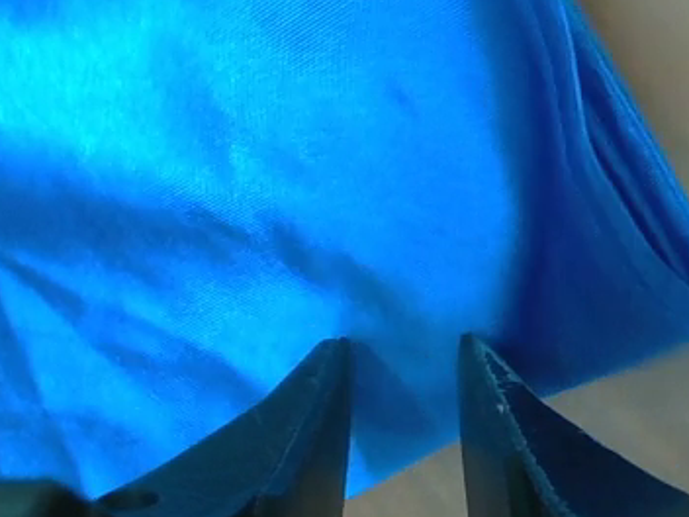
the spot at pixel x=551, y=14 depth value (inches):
4.8
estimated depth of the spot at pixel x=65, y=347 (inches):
6.6
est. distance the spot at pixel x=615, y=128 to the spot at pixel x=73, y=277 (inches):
4.3
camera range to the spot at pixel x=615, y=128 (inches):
5.0
